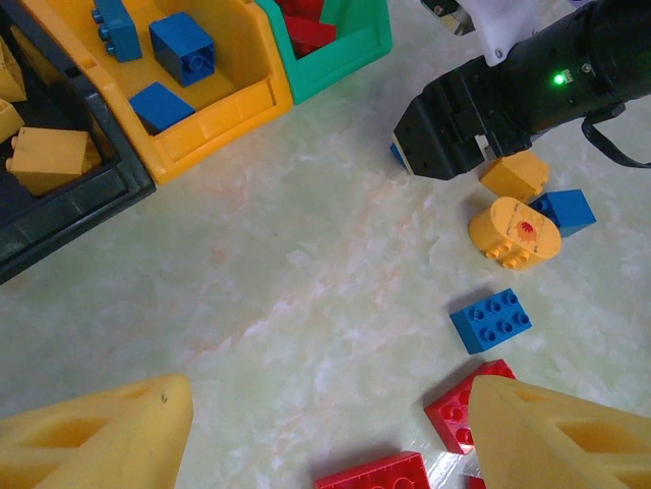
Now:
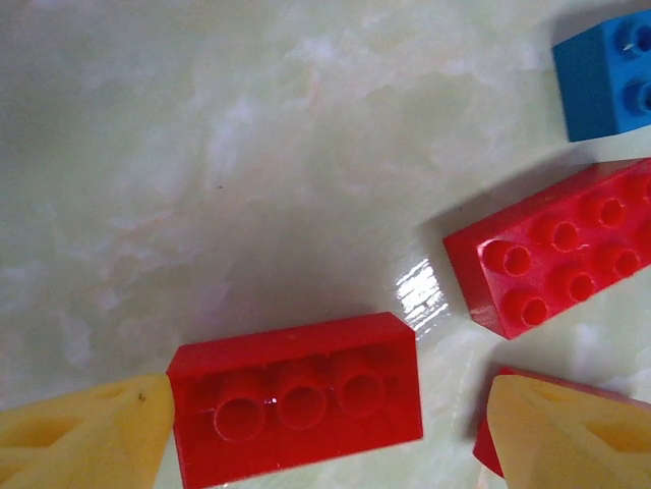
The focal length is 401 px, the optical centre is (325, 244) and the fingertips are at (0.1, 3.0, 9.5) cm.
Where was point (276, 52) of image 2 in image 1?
[337, 337]
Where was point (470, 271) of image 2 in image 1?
[439, 423]
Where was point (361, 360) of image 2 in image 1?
[400, 471]
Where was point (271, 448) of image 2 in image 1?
out of view
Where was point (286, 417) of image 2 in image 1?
out of view
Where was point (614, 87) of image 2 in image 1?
[475, 332]
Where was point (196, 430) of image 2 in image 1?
out of view
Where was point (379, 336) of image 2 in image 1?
[405, 457]
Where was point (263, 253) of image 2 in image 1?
[343, 429]
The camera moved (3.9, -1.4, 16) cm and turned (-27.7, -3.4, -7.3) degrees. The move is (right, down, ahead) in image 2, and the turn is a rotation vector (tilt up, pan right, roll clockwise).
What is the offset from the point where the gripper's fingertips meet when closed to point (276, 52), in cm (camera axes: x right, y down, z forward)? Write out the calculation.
In image 1: (337, 337)
Lens distortion: small
Without the rotation = (337, 337) rotated by (27.7, 3.4, 7.3) degrees = (362, 142)
Parallax in y = 142 - 52 = 90 px
Pixels from centre = 142 - 244 = -102 px
Depth = (focal length * move down - pixels from centre * move ahead) / parallax = (401 * (-1.4) - (-102) * 16) / 90 = (-561.4 - (-1632)) / 90 = 1070.6 / 90 = 11.9 cm
Right of the camera = (x - centre x) * depth / focal length = (276 - 325) * 11.9 / 401 = -1.5 cm
Down from the camera = (y - centre y) * depth / focal length = (52 - 244) * 11.9 / 401 = -5.7 cm
Offset = (right, down, depth) - fingertips = (-1.5, -5.7, 11.9) - (0.1, 3.0, 9.5) = (-1.6, -8.7, 2.4) cm
Between the fingers? no
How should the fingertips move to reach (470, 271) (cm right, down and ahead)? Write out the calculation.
In image 1: (439, 423)
Lens distortion: small, but the shift is too small to rely on once the turn is undone
Estimated depth ~ 12.2 cm
Right of the camera = (x - centre x) * depth / focal length = (470 - 325) * 12.2 / 401 = 4.4 cm
Down from the camera = (y - centre y) * depth / focal length = (271 - 244) * 12.2 / 401 = 0.8 cm
Offset = (right, down, depth) - fingertips = (4.4, 0.8, 12.2) - (0.1, 3.0, 9.5) = (4.3, -2.2, 2.7) cm
Between the fingers? no
